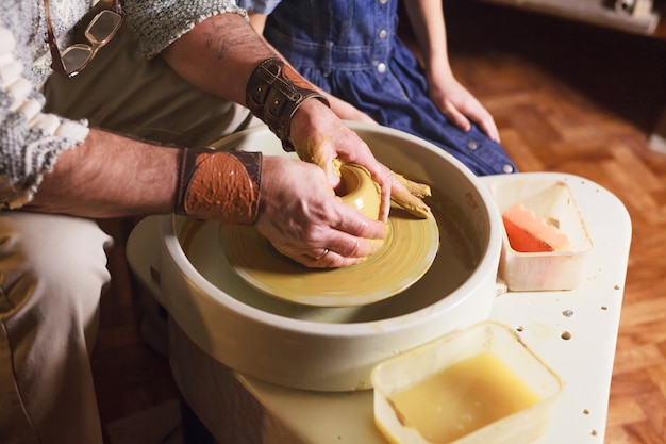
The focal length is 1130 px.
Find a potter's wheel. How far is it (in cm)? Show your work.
Position in the image: (337, 328)
Endpoints: (181, 325), (500, 239)
Apparent size = √((500 − 181)² + (325 − 239)²) = 330 px
True size ≈ 35.7 cm
Depth = focal length × true size ÷ apparent size = 1130 × 35.7 ÷ 330 = 122.2 cm
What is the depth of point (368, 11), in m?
1.648
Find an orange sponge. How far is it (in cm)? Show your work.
Position in the image: (532, 232)
Endpoints: (502, 216), (569, 249)
Apparent size = √((569 − 502)² + (249 − 216)²) = 75 px
True size ≈ 9.0 cm
Depth = focal length × true size ÷ apparent size = 1130 × 9.0 ÷ 75 = 135.6 cm
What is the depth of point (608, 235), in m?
1.424
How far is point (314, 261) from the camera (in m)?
1.269
